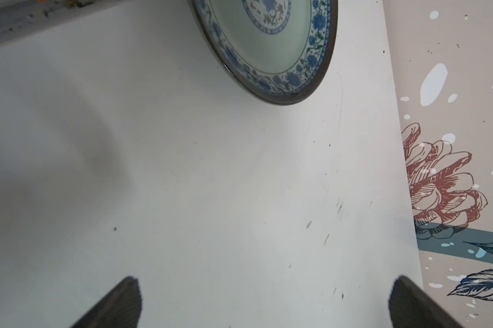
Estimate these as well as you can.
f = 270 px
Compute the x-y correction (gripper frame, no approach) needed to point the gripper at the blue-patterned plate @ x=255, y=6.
0.1 in to the left / 3.1 in up

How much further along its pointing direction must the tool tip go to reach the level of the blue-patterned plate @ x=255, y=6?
5.2 in

